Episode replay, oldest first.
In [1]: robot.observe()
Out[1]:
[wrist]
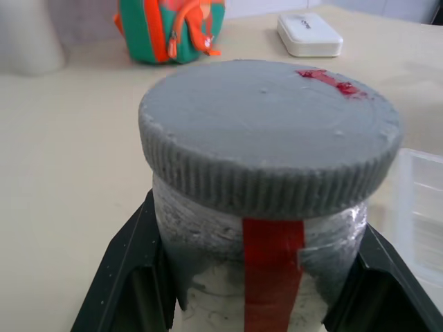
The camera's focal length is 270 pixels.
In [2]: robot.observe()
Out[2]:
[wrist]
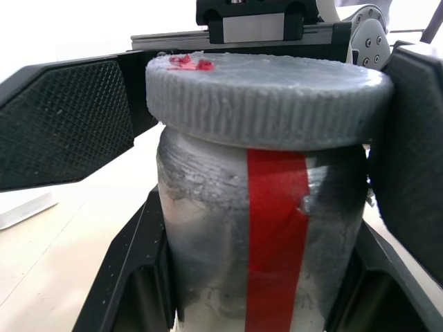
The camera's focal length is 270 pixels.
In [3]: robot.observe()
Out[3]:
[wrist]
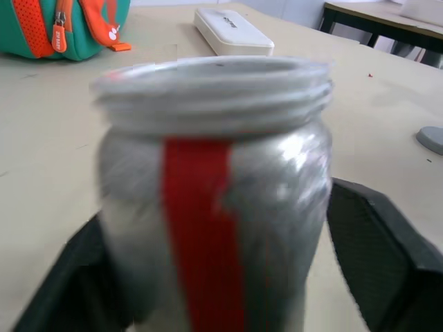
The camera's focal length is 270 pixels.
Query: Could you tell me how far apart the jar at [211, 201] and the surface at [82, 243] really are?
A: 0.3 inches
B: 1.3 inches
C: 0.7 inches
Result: B
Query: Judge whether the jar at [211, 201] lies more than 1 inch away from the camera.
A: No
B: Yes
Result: B
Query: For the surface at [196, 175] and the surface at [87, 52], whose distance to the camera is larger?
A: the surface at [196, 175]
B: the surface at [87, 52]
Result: B
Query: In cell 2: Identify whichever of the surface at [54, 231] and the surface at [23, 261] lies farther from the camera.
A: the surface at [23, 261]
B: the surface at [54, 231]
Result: B
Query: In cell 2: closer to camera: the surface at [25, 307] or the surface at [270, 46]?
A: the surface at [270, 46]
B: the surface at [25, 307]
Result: A
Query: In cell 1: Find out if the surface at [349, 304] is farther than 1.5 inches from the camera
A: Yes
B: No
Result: A
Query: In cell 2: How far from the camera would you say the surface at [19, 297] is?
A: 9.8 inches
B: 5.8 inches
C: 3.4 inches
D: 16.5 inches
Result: A
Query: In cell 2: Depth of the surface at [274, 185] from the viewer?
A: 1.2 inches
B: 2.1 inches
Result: B
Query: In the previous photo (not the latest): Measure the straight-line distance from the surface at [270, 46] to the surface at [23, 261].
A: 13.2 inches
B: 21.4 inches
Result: A
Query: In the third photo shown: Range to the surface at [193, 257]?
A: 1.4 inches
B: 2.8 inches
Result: B
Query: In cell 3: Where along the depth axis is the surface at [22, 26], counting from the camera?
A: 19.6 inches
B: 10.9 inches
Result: B
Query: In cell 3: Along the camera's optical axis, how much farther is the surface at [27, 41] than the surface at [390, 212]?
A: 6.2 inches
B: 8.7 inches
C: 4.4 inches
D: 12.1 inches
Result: B
